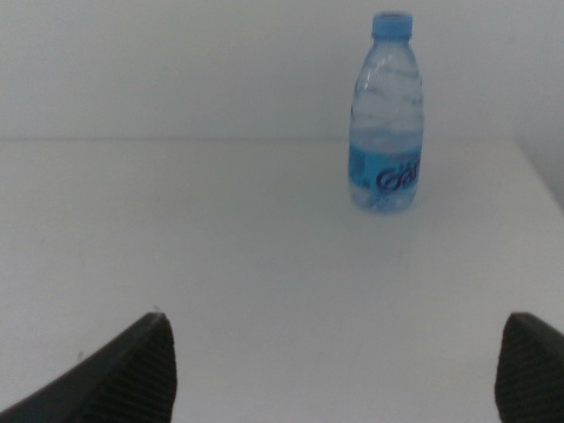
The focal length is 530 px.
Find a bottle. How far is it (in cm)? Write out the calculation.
Pixel: (385, 133)
Edges: (351, 110), (422, 114)
Size in the image = sqrt((422 - 351)^2 + (114 - 110)^2) = 71 px
True size: about 5.9 cm
Depth = focal length * true size / size in the image = 530 * 5.9 / 71 = 44.0 cm
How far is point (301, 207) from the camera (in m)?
0.498
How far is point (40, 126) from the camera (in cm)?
62.9
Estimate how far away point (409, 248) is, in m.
0.438
